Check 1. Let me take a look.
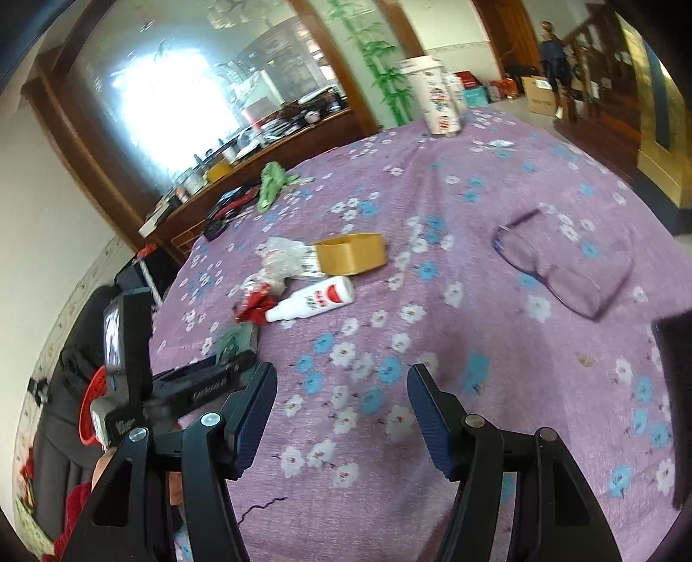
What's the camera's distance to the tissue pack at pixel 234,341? about 11.1 inches
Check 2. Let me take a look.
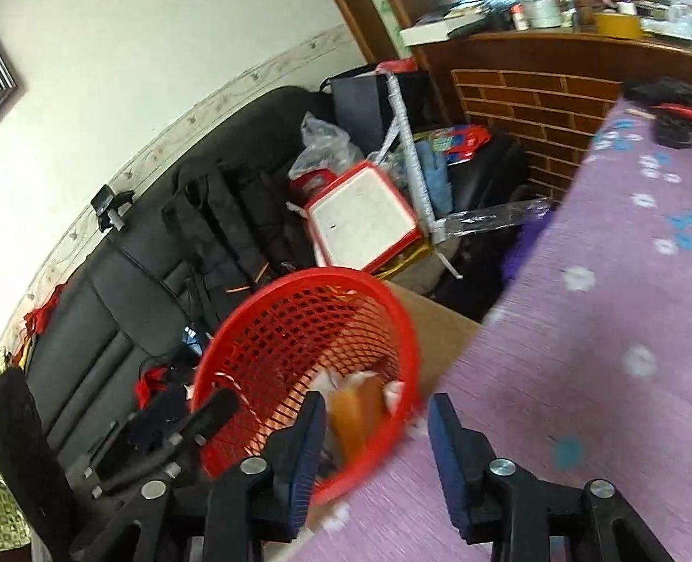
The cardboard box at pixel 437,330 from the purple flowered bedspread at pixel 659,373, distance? about 11.4 inches
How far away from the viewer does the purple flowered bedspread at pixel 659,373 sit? about 5.7 inches
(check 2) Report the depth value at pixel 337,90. about 37.6 inches
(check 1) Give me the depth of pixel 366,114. about 28.0 inches
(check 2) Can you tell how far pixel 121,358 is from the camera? about 35.8 inches
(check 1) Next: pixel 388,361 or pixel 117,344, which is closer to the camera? pixel 117,344
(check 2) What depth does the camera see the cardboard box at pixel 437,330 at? about 16.6 inches
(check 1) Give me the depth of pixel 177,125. about 34.5 inches
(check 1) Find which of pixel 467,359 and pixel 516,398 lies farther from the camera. pixel 467,359
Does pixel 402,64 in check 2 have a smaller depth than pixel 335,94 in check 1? no
